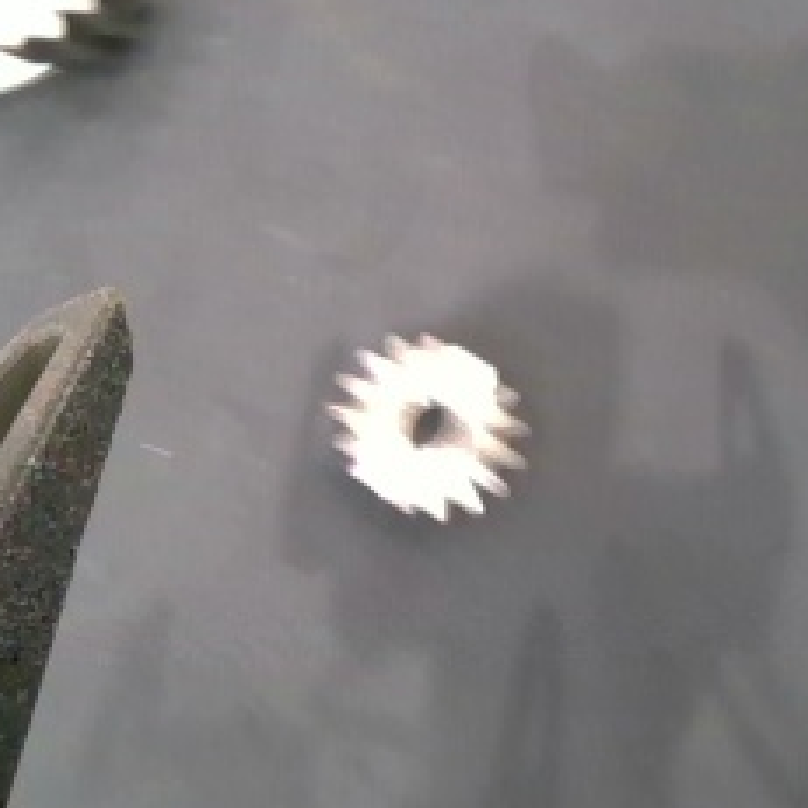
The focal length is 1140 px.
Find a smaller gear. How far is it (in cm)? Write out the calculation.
Position in the image: (428, 421)
Endpoints: (344, 374), (501, 472)
Size in pixels = sqrt((501 - 344)^2 + (472 - 374)^2) = 185 px
Actual size: about 4.6 cm
Depth = focal length * actual size / size in pixels = 1140 * 4.6 / 185 = 28.3 cm
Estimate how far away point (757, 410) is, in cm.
29.9
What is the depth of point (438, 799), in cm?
31.1
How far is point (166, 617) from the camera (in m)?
0.312
